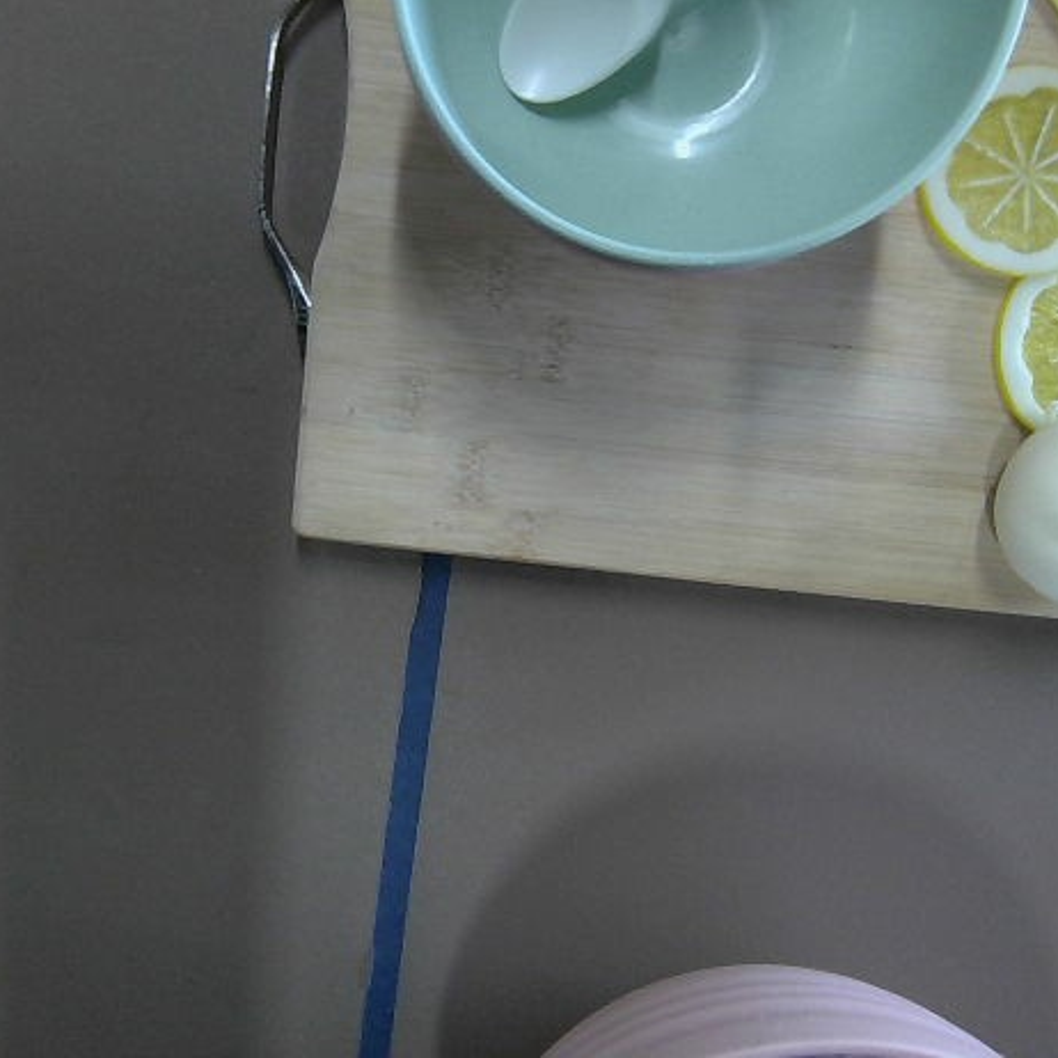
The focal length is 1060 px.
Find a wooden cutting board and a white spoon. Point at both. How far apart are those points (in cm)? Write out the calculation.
Wooden cutting board: pixel (523, 395), depth ≈ 30.8 cm
White spoon: pixel (585, 14), depth ≈ 26.5 cm
Gap in the image plane ≈ 9.2 cm
Depth gap = 30.8 - 26.5 = 4.3 cm
Straight-line distance = √(gap in the image plane² + depth gap²) = √(9.2² + 4.3²) = 10.2 cm
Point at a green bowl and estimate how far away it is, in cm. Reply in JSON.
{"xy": [802, 85], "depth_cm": 26.9}
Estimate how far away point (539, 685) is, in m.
0.329
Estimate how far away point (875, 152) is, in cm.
24.4
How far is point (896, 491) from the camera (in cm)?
31.5
